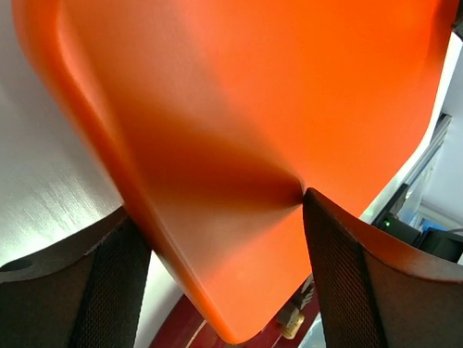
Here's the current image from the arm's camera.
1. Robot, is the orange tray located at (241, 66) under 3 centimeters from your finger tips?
no
